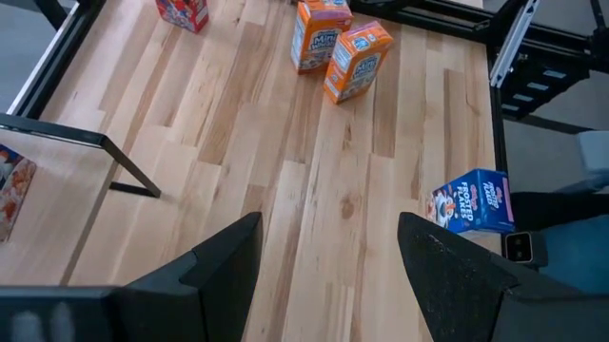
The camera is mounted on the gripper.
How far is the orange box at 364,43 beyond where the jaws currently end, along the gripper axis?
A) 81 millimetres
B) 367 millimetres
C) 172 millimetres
B
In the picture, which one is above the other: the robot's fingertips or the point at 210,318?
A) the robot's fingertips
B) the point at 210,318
A
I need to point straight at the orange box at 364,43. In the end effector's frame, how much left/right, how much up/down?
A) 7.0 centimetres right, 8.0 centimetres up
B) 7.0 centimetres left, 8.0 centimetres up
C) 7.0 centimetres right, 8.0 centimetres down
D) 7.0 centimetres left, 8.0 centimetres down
A
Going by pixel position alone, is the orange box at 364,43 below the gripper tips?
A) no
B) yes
A
